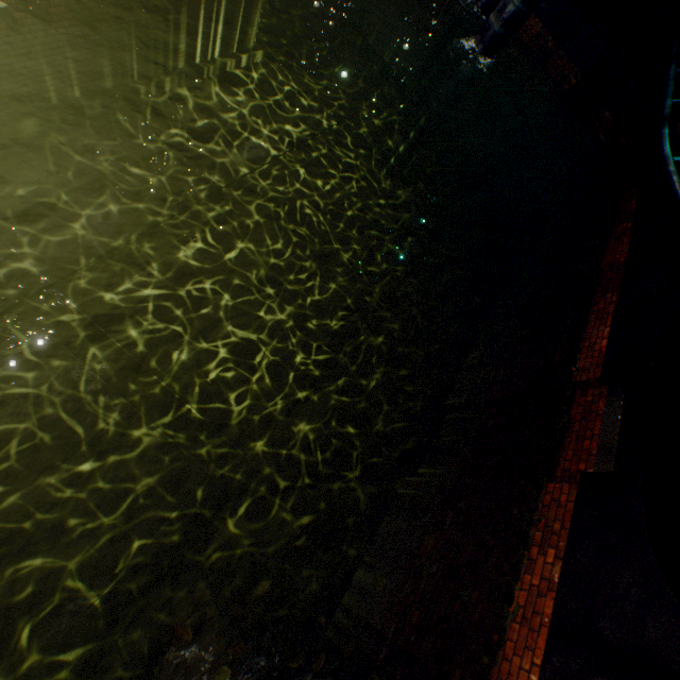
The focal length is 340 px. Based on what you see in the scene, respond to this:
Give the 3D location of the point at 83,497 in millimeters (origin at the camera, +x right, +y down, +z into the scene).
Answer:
(-4195, 2580, 5559)

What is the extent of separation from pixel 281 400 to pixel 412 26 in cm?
1231

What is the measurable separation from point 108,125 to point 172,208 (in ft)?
6.16

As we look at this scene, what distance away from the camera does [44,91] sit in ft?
19.6

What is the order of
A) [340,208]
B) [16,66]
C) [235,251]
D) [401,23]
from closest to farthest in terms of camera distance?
1. [16,66]
2. [235,251]
3. [340,208]
4. [401,23]

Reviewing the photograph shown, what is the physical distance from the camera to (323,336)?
844 centimetres

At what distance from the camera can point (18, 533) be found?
5105 millimetres

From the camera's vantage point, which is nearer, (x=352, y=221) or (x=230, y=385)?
(x=230, y=385)

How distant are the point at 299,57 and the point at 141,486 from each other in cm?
1307

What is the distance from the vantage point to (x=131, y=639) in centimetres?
507

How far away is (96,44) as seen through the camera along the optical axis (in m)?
6.05

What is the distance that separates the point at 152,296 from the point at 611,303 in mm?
8809

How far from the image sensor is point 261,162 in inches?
357

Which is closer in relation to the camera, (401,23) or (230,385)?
(230,385)

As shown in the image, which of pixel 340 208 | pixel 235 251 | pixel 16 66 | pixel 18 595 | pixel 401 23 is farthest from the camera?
pixel 401 23

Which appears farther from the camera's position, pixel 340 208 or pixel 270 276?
pixel 340 208

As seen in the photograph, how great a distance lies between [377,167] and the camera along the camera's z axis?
37.4 feet

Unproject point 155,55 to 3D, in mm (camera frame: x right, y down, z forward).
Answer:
(-3850, -5936, 7102)

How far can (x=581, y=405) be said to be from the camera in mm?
5203

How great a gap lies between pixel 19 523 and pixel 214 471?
279cm

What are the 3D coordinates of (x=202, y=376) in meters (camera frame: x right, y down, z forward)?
(-2.77, 0.74, 6.84)

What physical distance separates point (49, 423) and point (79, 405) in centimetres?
47

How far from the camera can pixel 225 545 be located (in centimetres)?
596
